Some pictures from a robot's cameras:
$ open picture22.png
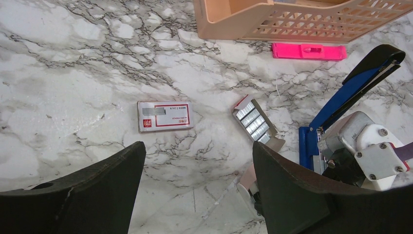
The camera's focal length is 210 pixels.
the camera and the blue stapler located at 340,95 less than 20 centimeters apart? No
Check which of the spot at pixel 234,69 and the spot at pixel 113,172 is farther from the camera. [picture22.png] The spot at pixel 234,69
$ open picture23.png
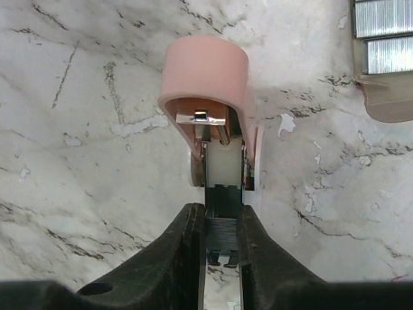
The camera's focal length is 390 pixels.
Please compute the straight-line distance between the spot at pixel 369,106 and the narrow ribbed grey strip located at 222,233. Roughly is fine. 7 centimeters
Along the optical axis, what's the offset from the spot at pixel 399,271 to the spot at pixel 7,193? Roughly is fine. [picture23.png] 3 centimeters
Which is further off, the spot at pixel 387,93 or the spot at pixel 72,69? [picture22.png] The spot at pixel 387,93
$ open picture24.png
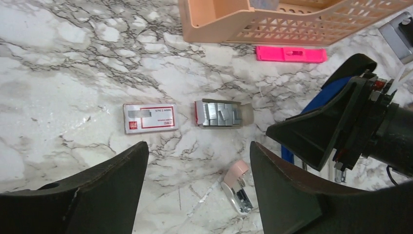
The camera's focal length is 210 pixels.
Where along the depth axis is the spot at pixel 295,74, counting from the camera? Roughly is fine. 40 centimeters
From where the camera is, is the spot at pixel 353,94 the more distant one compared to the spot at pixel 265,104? No
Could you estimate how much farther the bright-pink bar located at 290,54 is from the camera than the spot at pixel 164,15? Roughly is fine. 6 centimeters
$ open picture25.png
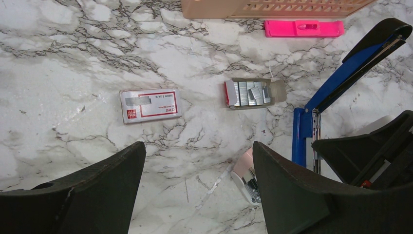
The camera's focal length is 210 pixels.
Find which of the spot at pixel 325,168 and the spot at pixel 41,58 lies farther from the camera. The spot at pixel 325,168
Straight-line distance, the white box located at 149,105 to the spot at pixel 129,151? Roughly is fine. 13 centimeters
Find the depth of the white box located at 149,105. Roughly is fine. 25 centimeters
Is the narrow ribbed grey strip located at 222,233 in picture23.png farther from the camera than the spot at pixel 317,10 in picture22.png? No
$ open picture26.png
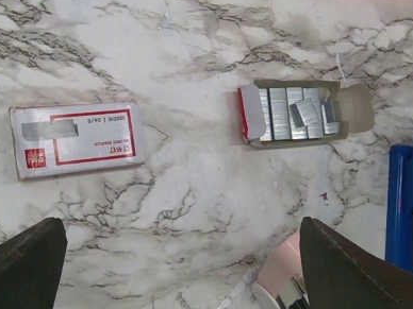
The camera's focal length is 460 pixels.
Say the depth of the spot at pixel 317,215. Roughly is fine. 31 centimeters
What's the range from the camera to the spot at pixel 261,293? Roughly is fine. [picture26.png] 28 centimeters
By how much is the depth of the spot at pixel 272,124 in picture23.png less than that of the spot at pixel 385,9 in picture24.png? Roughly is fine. 16 centimeters
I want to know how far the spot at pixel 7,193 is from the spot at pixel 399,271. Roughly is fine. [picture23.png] 18 centimeters
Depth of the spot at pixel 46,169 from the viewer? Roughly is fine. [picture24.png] 24 centimeters
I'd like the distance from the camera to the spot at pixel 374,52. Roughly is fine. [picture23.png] 14 centimeters
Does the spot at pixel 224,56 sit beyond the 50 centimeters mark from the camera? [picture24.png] No
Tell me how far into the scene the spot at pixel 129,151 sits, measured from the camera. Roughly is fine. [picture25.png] 12 centimeters
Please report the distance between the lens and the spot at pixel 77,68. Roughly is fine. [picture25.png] 24 centimeters
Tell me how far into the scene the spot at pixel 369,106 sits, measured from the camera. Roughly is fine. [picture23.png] 14 centimeters
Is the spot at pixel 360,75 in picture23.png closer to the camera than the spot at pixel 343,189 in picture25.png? No
